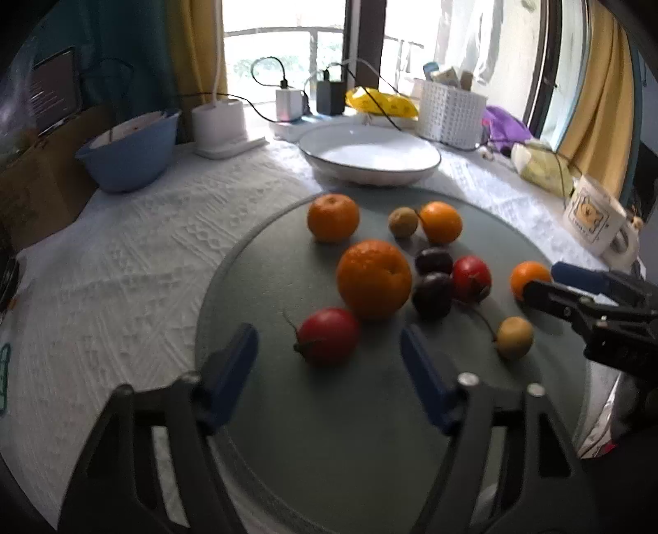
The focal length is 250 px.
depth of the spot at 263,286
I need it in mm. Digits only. 160
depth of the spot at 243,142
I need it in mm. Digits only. 324
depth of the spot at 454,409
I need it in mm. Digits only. 62
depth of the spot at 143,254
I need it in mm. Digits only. 176
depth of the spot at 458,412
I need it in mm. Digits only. 60
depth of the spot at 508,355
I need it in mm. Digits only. 115
